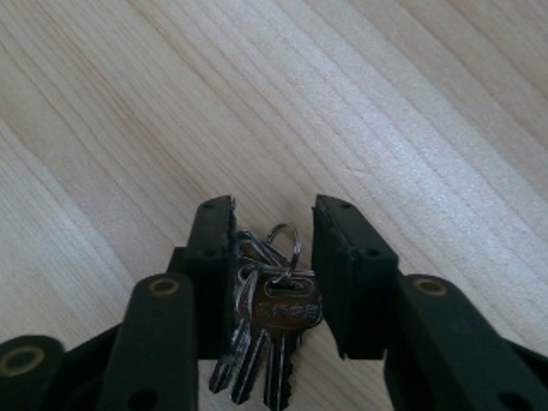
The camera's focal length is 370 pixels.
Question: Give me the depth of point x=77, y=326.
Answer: Its depth is about 136 mm.

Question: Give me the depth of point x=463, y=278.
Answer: Its depth is about 127 mm.

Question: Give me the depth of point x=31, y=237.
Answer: Its depth is about 137 mm.

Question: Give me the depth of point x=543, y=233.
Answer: Its depth is about 125 mm.

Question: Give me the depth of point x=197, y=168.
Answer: Its depth is about 132 mm.

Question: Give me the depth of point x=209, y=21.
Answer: Its depth is about 130 mm.

